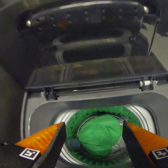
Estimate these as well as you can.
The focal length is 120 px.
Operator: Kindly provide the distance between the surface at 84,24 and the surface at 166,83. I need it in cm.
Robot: The Euclidean distance from the surface at 84,24 to the surface at 166,83 measures 23.5 centimeters.
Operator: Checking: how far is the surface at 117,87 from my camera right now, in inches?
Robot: The surface at 117,87 lies at roughly 9.7 inches from the camera.
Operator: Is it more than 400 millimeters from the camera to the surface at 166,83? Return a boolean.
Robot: false
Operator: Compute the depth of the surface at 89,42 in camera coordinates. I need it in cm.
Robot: The distance from the camera to the surface at 89,42 is 16.7 centimeters.
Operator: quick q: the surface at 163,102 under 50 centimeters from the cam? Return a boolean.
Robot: true
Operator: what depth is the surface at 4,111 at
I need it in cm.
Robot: The z-distance from the camera to the surface at 4,111 is 21.4 centimeters.
